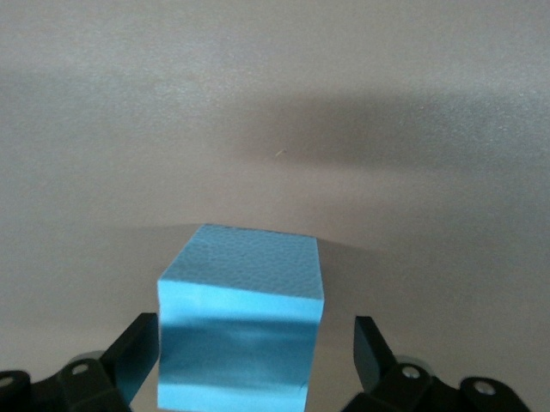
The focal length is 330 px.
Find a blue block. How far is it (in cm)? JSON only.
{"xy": [241, 298], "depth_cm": 11.3}
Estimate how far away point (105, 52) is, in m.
0.148
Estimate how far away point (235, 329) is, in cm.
11.7
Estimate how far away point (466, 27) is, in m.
0.138
